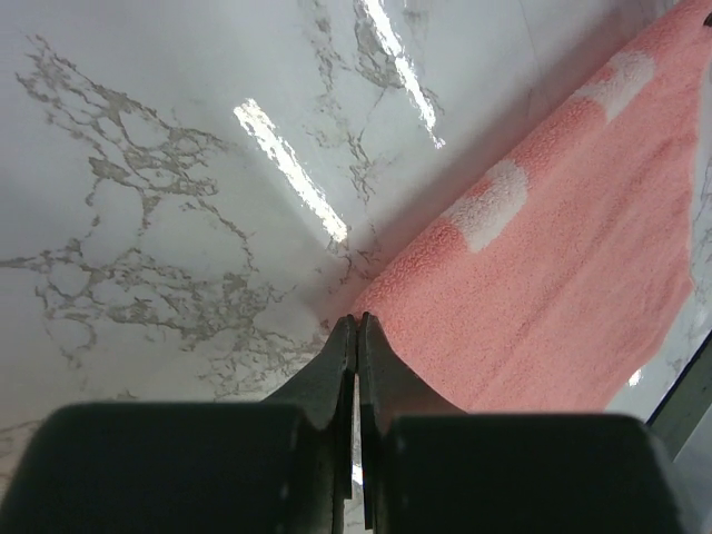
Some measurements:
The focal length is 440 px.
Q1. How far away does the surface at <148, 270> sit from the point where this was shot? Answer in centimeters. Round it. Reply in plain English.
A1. The surface at <148, 270> lies at roughly 13cm from the camera.

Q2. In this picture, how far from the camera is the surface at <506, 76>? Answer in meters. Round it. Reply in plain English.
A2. Seen from the camera, the surface at <506, 76> lies at a depth of 0.18m.

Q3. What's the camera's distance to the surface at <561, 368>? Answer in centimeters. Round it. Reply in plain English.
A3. The surface at <561, 368> appears at a camera distance of 26cm.

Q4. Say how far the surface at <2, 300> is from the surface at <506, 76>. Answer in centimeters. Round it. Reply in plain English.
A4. In the real scene, the surface at <2, 300> and the surface at <506, 76> are separated by 19cm, point to point.

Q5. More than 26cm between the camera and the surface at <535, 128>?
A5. No

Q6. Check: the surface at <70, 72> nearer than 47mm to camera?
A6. No

